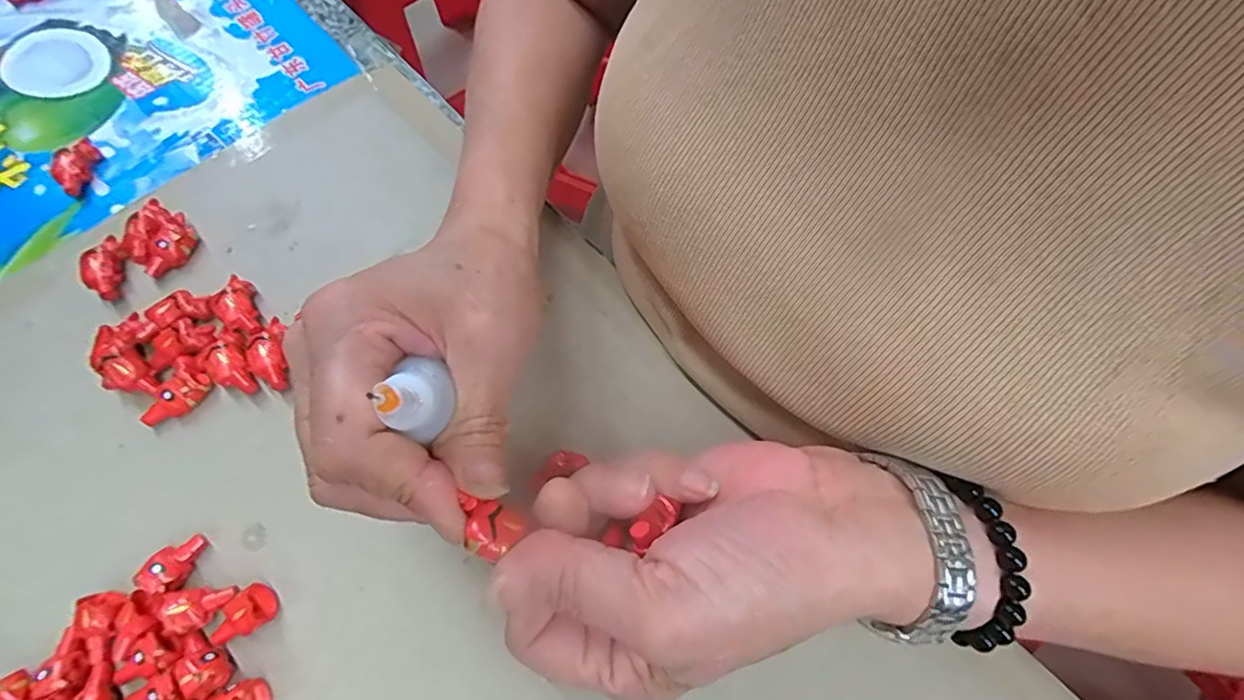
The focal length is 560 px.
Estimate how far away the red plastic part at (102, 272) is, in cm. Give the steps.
Opposite edges: (109, 235), (109, 301)
Actual size ≈ 3.5 cm
Size in pixels = 301 - 235 = 66 px
Depth = focal length × actual size / size in pixels = 560 × 3.5 / 66 = 29.7 cm
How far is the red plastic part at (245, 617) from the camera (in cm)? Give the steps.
Opposite edges: (209, 638), (277, 594)
Actual size ≈ 3.3 cm
Size in pixels = √((277 - 209)² + (638 - 594)²) = 81 px
Depth = focal length × actual size / size in pixels = 560 × 3.3 / 81 = 22.8 cm
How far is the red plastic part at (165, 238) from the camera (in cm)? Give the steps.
Opposite edges: (133, 212), (185, 264)
Actual size ≈ 3.9 cm
Size in pixels = √((185 - 133)² + (264 - 212)²) = 74 px
Depth = focal length × actual size / size in pixels = 560 × 3.9 / 74 = 29.5 cm
